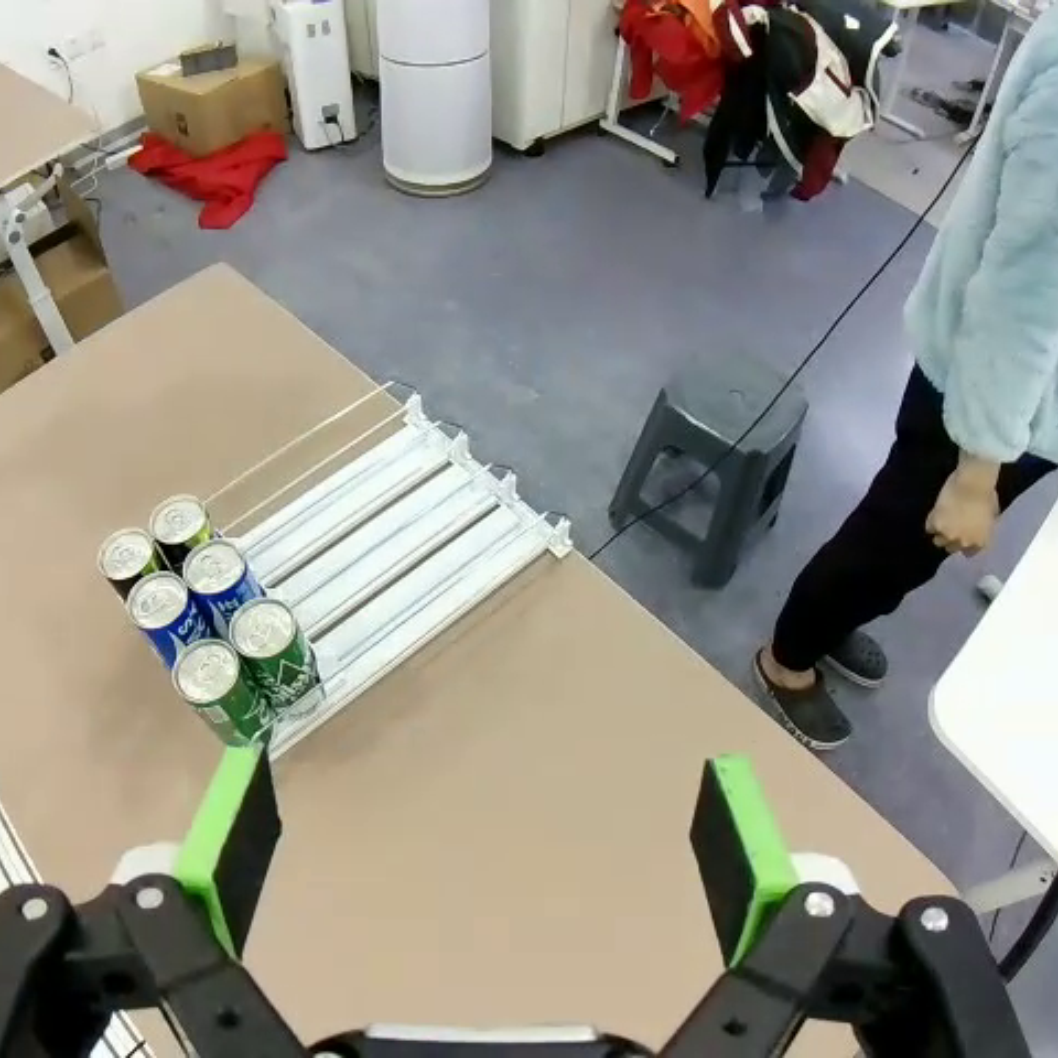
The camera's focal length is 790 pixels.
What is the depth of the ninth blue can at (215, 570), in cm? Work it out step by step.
True size ≈ 5.8 cm
Opposite edges: (201, 547), (238, 607)
Size in pixels = √((238 - 201)² + (607 - 547)²) = 70 px
Depth = focal length · true size / size in pixels = 790 · 5.8 / 70 = 65.5 cm
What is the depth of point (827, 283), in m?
2.43
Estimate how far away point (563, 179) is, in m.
2.72
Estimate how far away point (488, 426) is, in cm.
206.0
